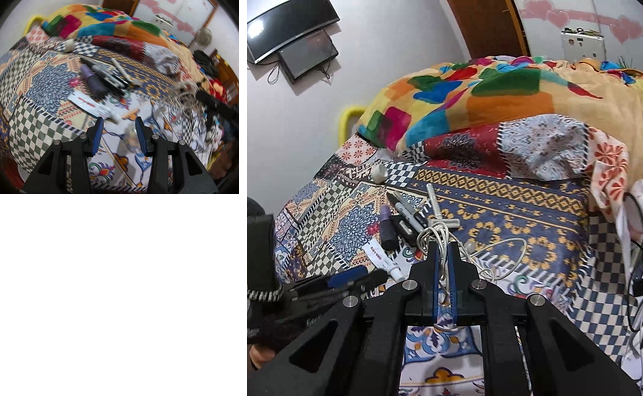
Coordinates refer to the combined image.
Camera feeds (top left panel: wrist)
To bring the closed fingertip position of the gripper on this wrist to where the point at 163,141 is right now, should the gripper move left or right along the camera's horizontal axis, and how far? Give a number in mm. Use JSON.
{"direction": "right", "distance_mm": 39}

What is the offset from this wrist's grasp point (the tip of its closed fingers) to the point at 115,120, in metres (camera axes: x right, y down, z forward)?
(-0.008, 0.008, 0.031)

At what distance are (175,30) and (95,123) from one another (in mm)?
2193

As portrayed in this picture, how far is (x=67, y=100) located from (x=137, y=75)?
17.9 centimetres

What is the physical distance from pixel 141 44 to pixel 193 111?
1.398ft

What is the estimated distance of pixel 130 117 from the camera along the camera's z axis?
0.17m

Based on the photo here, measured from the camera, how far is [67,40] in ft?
0.64

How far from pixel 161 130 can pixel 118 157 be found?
0.351 ft

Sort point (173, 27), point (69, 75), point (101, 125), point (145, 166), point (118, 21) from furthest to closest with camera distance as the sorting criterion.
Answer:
point (173, 27) → point (118, 21) → point (69, 75) → point (145, 166) → point (101, 125)

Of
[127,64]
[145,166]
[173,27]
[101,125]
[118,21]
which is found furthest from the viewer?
[173,27]

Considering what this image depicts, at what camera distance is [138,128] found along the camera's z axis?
0.10 m

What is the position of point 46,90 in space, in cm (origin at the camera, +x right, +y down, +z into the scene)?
(-15.3, -1.1, 14.6)

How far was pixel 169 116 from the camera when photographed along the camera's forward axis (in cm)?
20.0

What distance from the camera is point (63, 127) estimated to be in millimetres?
128

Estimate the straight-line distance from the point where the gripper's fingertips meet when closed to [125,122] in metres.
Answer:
0.04

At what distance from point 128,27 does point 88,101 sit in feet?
1.08

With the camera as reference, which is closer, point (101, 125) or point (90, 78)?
point (101, 125)

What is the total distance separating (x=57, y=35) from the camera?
337mm

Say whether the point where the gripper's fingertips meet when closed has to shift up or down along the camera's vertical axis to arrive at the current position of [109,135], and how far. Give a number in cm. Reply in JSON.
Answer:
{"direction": "down", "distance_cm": 3.2}

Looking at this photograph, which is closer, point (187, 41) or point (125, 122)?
point (125, 122)

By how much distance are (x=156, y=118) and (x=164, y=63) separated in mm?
246

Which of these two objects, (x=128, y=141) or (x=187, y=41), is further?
(x=187, y=41)

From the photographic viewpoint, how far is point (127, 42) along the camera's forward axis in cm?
30.3

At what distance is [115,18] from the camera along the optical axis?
1.341ft

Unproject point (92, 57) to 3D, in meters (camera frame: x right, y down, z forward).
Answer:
(-0.075, -0.104, 0.226)

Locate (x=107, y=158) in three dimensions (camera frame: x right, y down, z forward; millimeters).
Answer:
(-20, 101, 124)

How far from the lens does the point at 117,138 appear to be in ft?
0.48
